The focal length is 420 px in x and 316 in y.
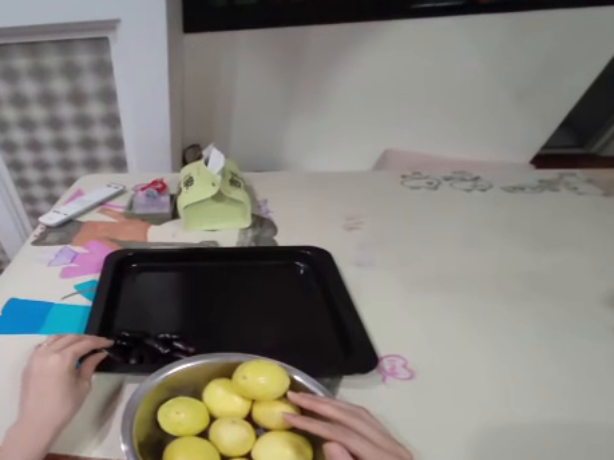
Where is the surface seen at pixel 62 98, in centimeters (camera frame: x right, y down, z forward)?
(-57.9, -43.7, 101.1)

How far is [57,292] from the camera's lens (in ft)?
1.74

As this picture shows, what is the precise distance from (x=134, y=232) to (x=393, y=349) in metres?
0.47

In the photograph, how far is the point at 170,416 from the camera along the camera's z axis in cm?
33.1

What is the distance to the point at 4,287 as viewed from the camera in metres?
0.52

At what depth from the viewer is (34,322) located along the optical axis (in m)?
0.47

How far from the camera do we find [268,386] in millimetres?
366

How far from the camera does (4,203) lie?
1.14 metres

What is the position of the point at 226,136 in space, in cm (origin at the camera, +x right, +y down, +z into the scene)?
(-25.1, -37.7, 141.7)

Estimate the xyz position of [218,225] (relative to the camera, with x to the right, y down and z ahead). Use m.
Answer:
(-0.146, -0.016, 0.744)

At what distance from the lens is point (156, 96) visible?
1009 millimetres

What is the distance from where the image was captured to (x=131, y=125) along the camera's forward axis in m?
1.07

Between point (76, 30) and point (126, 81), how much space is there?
0.15m

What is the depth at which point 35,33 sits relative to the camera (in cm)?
89.2
